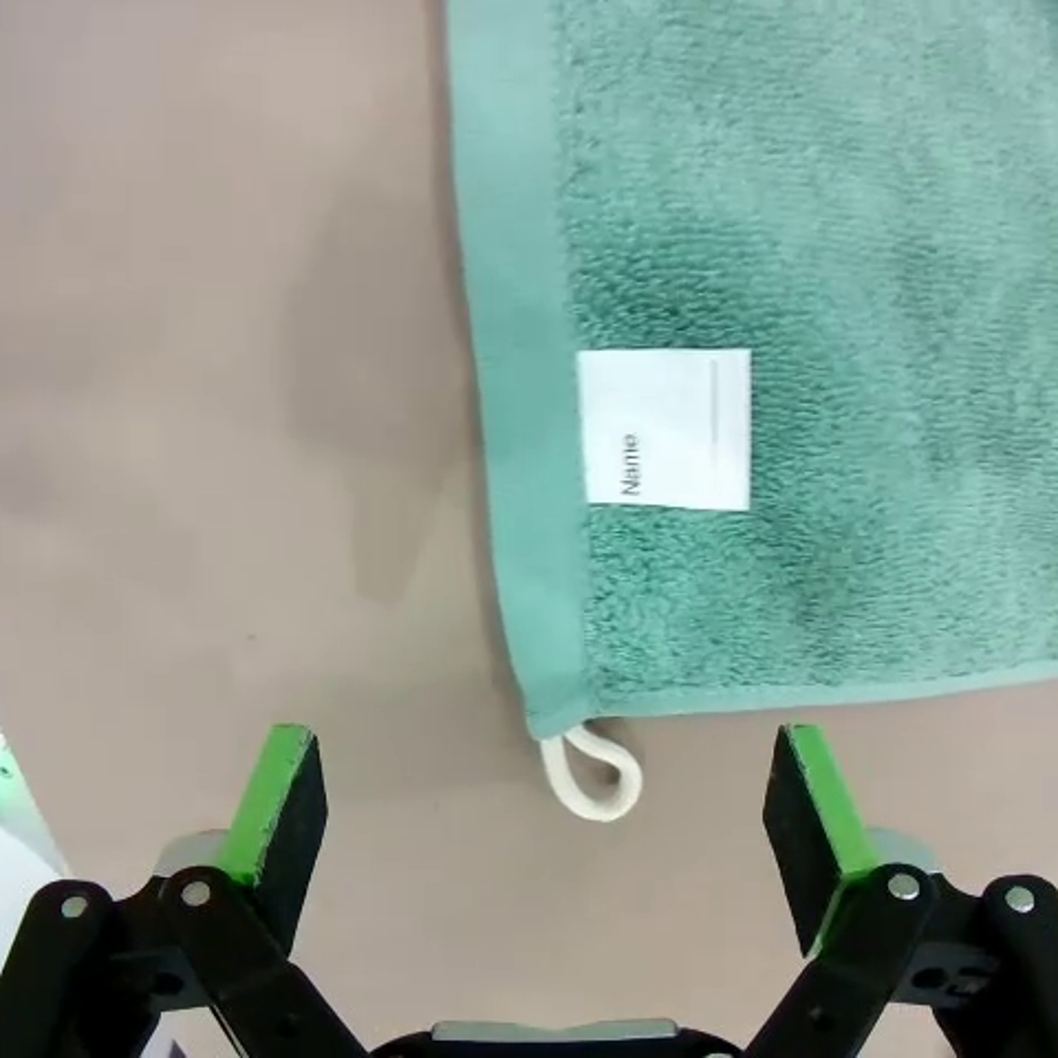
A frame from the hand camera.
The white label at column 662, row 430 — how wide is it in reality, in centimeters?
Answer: 3.3 centimeters
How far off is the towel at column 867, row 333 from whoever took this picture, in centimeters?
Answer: 14.2 centimeters
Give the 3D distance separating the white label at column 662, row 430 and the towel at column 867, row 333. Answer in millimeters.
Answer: 46 millimeters
